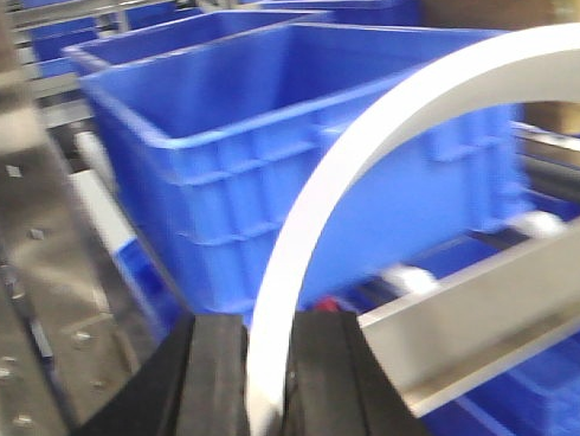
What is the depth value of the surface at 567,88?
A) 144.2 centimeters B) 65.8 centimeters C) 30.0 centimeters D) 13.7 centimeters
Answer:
D
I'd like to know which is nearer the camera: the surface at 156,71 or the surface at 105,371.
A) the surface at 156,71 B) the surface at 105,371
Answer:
B
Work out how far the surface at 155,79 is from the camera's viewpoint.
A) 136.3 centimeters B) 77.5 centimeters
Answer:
B
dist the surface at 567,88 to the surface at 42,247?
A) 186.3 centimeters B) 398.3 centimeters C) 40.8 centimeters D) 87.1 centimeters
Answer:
C
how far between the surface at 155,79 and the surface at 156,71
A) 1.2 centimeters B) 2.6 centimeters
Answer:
A
